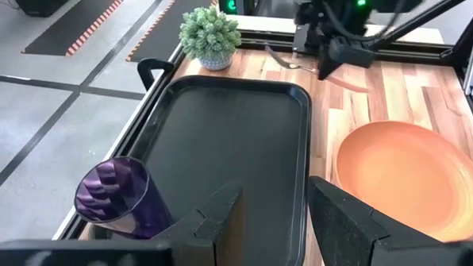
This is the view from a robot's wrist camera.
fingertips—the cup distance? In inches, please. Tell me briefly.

The separation between the fingertips and the cup measures 13.1in.

